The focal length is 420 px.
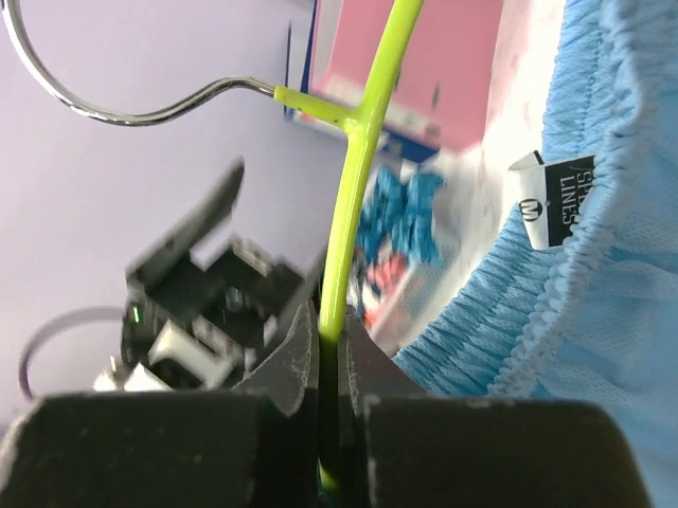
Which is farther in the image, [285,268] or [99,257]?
[99,257]

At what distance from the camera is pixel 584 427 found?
3.3cm

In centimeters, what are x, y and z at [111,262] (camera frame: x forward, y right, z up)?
(78.9, -43.2, -1.5)

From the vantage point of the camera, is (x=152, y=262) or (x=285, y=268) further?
(x=285, y=268)

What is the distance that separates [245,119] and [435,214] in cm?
44.2

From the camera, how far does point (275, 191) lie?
907 mm

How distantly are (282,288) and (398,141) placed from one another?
1.800ft

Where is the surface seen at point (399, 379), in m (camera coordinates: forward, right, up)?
(0.082, 0.012, -0.025)

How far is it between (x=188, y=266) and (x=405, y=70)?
506 millimetres

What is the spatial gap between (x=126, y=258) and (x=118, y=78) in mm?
338

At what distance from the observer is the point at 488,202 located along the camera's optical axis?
697 millimetres

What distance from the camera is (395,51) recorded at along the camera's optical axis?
0.100 meters

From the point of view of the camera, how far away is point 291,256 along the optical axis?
0.934m

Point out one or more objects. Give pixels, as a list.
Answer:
- hanger (354,180)

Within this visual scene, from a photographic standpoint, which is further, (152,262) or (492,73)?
(492,73)

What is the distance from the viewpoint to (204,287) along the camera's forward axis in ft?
1.093

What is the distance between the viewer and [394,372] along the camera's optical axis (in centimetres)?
8.6

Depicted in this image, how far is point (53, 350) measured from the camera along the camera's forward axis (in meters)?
0.767
